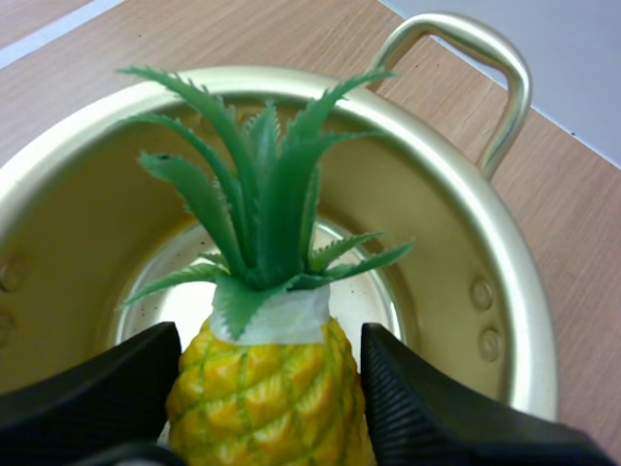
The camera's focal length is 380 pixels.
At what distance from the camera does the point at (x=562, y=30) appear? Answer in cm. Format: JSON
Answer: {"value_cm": 24.9}
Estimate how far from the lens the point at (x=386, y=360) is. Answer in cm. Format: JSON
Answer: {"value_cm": 9.0}
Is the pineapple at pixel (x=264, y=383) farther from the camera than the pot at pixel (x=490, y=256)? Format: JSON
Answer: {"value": false}
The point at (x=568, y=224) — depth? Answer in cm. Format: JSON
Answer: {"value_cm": 19.6}
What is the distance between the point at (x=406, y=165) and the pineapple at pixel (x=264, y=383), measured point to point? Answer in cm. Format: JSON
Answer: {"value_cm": 8.1}
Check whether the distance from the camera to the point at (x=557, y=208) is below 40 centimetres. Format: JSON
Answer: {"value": true}
